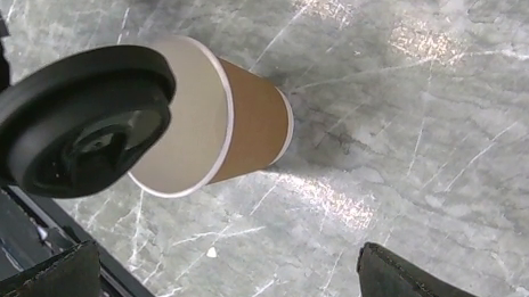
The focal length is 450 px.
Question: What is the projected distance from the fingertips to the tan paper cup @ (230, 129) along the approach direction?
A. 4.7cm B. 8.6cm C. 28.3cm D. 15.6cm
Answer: B. 8.6cm

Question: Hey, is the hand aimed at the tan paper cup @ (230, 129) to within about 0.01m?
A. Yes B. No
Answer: B. No

